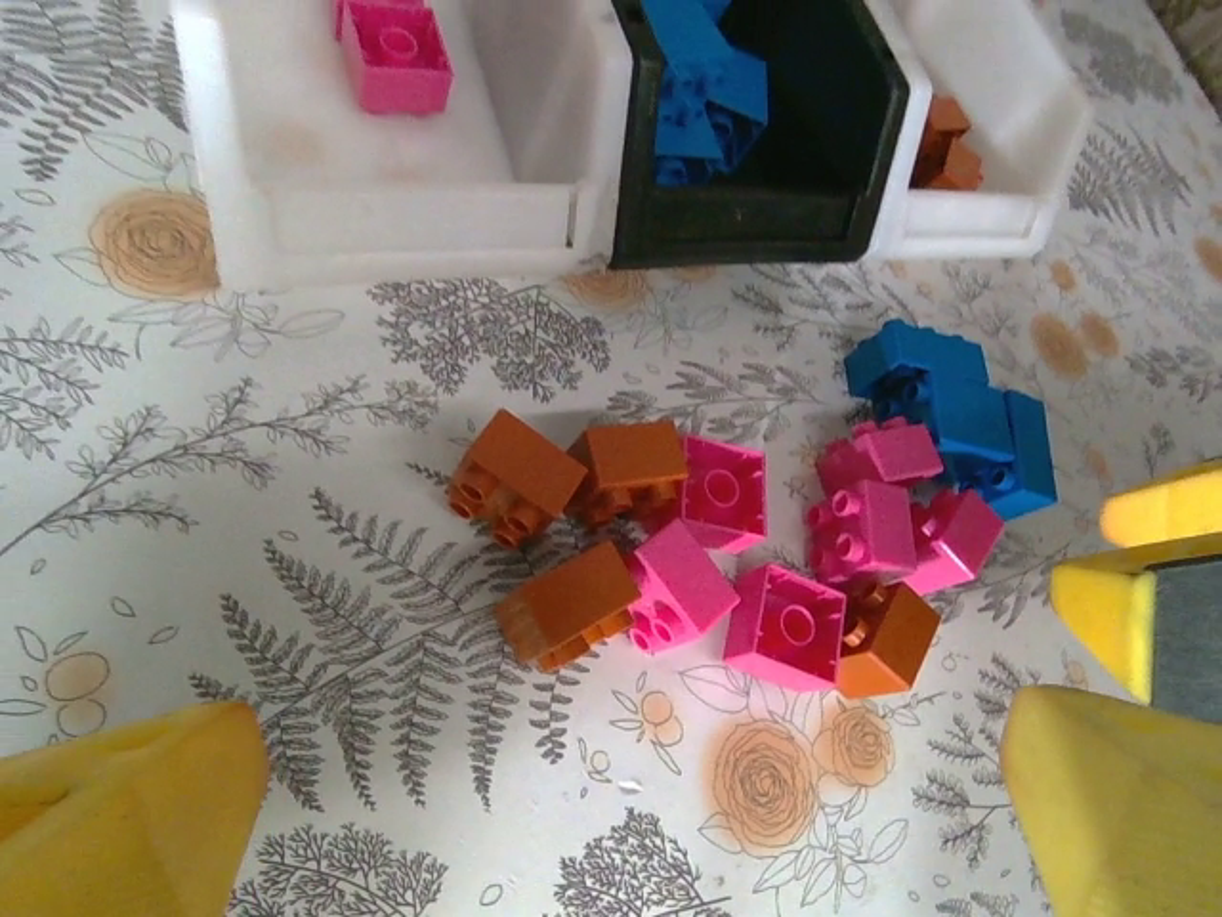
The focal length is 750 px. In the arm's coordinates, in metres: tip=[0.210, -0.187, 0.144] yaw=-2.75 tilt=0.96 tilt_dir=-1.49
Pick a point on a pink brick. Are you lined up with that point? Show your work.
Pink brick: at (394, 50)
Spot straight below the gripper: (439, 777)
Gap right in the image: about -0.044 m
Gap up in the image: about 0.243 m
Image right, in the arm's axes = (cos(yaw), sin(yaw)) = (cos(-2.75), sin(-2.75)) = (-0.924, -0.382)
Image up, in the arm's axes = (-sin(yaw), cos(yaw)) = (0.382, -0.924)
Move = gap right * image right + gap up * image up = -0.044 * (-0.924, -0.382) + 0.243 * (0.382, -0.924) = (0.133, -0.208) m
New position = tip + move = (0.210, -0.187) + (0.133, -0.208) = (0.343, -0.395) m
Length of the move = sqrt(0.133^2 + (-0.208)^2) = 0.247 m
Lined up (within 0.02 m)? 0.247 >= 0.02, so no
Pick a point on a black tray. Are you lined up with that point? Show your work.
Black tray: at (755, 226)
Spot straight below the gripper: (439, 777)
Gap right in the image: about 0.091 m
Gap up in the image: about 0.189 m
Image right, in the arm's axes = (cos(yaw), sin(yaw)) = (cos(-2.75), sin(-2.75)) = (-0.924, -0.382)
Image up, in the arm's axes = (-sin(yaw), cos(yaw)) = (0.382, -0.924)
Move = gap right * image right + gap up * image up = 0.091 * (-0.924, -0.382) + 0.189 * (0.382, -0.924) = (-0.012, -0.209) m
New position = tip + move = (0.210, -0.187) + (-0.012, -0.209) = (0.198, -0.396) m
Length of the move = sqrt((-0.012)^2 + (-0.209)^2) = 0.209 m
Lined up (within 0.02 m)? 0.209 >= 0.02, so no
